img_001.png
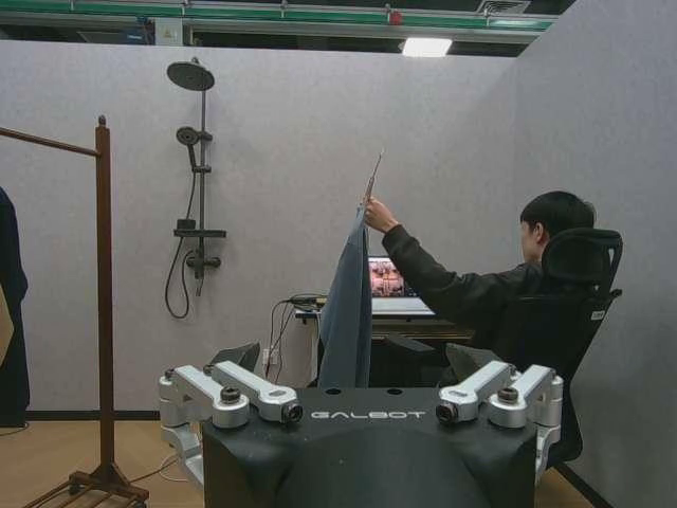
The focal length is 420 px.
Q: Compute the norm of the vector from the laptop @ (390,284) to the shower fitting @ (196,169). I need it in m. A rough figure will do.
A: About 1.2 m.
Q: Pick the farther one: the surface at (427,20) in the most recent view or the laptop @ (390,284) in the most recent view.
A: The surface at (427,20) in the most recent view.
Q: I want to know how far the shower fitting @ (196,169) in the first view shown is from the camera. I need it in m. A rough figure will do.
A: About 2.3 m.
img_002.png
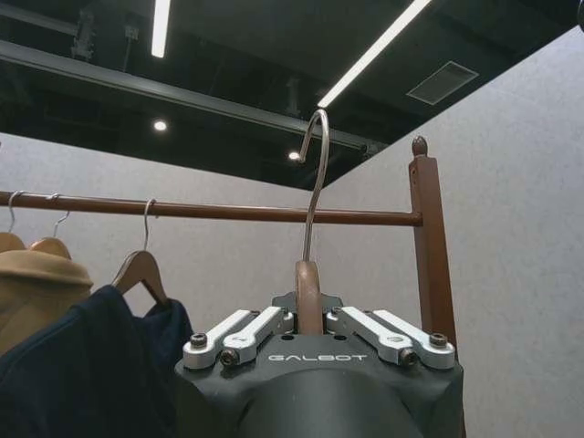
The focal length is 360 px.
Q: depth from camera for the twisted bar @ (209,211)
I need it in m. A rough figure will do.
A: About 0.5 m.
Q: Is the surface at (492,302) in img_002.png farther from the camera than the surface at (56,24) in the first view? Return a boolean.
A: False
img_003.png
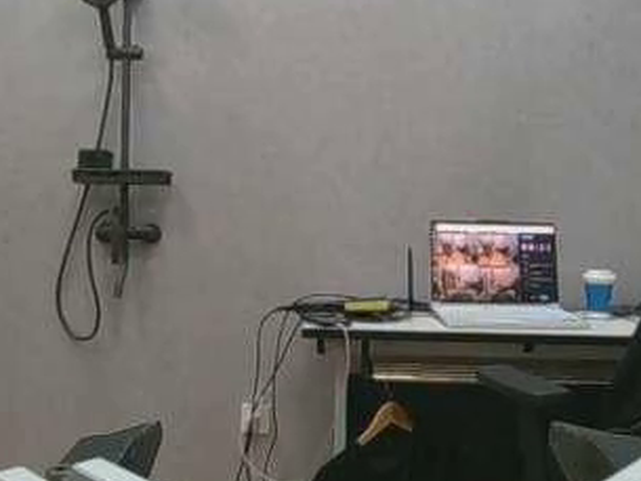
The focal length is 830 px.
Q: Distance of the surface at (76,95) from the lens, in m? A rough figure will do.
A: About 2.4 m.
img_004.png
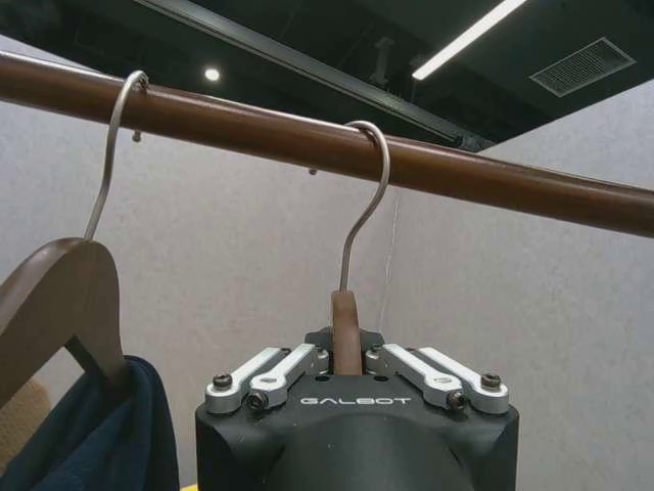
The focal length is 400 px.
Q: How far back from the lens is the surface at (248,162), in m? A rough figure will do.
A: About 1.9 m.
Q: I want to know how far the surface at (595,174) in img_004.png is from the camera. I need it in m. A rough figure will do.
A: About 1.2 m.
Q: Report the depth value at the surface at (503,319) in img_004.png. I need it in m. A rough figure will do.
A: About 1.4 m.
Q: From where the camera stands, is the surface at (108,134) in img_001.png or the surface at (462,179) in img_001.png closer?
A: The surface at (108,134) in img_001.png.
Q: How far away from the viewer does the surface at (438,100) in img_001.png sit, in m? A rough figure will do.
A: About 2.4 m.
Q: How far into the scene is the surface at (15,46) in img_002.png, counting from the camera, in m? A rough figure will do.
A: About 3.3 m.
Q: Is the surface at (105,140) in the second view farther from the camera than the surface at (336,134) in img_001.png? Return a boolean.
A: True
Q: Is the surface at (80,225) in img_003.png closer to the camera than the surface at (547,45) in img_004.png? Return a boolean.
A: True
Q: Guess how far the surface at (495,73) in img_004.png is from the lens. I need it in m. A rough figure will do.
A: About 3.6 m.
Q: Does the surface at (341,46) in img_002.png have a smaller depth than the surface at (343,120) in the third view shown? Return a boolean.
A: False
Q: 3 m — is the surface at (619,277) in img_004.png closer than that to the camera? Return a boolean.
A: True
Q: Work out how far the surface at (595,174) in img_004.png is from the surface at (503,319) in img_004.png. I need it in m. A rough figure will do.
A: About 0.6 m.
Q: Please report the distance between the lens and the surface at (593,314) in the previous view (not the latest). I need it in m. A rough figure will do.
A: About 2.2 m.
